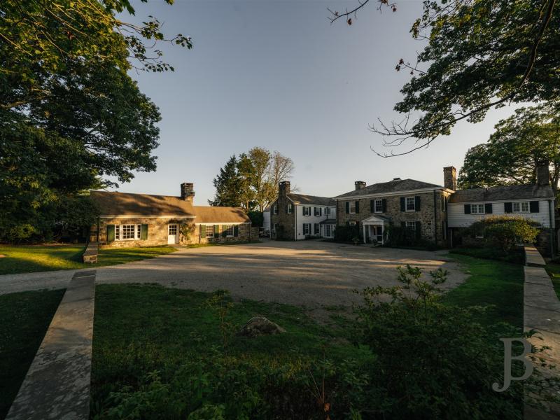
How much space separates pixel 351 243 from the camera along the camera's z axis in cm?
2721

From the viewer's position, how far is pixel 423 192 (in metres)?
23.3

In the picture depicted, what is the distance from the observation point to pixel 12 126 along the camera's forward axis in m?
12.6

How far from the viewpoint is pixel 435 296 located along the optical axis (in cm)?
295

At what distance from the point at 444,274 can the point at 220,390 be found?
2948 mm

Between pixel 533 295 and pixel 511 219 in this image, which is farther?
pixel 511 219

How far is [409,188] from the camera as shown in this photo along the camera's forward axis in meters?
24.7

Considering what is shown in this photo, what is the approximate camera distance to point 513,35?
6102mm

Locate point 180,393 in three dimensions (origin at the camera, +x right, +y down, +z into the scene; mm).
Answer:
(-969, 1802, 2343)

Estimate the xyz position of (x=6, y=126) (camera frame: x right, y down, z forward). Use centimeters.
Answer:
(-1370, -420, 1255)

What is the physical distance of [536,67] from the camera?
6.54 metres

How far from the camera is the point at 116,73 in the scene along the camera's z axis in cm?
1484

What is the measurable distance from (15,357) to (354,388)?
17.8 ft

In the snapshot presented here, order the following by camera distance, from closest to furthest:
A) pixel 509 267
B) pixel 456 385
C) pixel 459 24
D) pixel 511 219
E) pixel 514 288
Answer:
pixel 456 385 < pixel 459 24 < pixel 514 288 < pixel 509 267 < pixel 511 219

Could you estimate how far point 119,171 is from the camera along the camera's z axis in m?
20.4

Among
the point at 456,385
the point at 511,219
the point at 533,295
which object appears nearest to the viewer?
the point at 456,385

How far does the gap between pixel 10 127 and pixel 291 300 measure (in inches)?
644

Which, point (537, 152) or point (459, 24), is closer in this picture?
point (459, 24)

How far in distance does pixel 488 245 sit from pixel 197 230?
28857mm

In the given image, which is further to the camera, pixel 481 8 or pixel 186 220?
pixel 186 220

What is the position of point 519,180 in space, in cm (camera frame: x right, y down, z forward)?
(2896, -357, 2654)

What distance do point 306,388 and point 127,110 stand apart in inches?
771

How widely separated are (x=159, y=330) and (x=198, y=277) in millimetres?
5932
